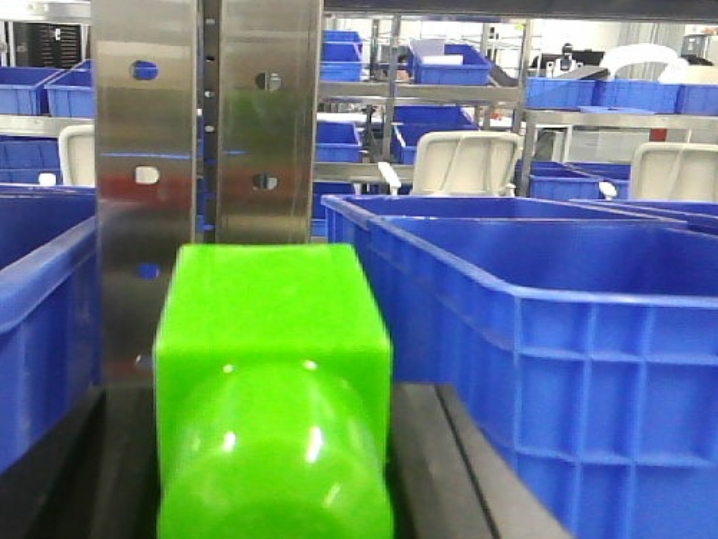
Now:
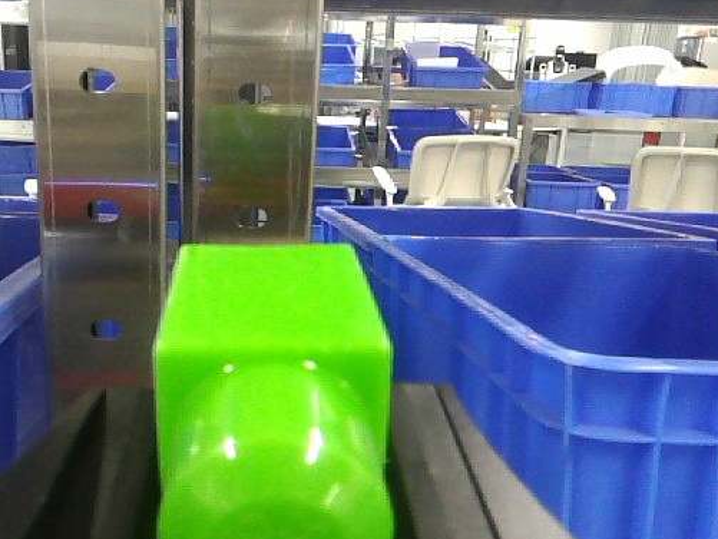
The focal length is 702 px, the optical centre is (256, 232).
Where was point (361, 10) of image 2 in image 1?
[364, 10]
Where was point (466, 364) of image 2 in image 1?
[445, 314]
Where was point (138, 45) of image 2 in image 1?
[176, 42]
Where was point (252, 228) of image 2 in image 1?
[264, 192]
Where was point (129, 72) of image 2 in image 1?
[169, 63]
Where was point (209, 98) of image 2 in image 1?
[231, 85]
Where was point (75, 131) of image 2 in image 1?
[125, 110]
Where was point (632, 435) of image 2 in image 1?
[569, 355]
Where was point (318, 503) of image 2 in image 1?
moved
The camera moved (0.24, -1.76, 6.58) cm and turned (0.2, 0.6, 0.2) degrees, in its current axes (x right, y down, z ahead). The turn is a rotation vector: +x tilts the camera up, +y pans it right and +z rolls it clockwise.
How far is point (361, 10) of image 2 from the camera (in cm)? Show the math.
Match in image 1: (364, 10)
Lens distortion: small
Without the rotation = (364, 10) rotated by (-0.2, -0.6, -0.2) degrees = (356, 13)
Disparity in x = 356 - 361 = -5 px, too small to triangulate
Depth ≈ 100.1 cm
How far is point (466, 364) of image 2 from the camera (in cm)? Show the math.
Match in image 1: (445, 314)
Lens distortion: small
Without the rotation = (445, 314) rotated by (-0.2, -0.6, -0.2) degrees = (438, 316)
Disparity in y = 316 - 364 = -48 px
Pixels from centre = 316 - 232 = 84 px
Depth = (focal length * move down - pixels from centre * move ahead) / disparity = (702 * (-1.76) - 84 * 6.58) / (-48) = (-1235.52 - 552.72) / (-48) = -1788.24 / (-48) = 37.3 cm
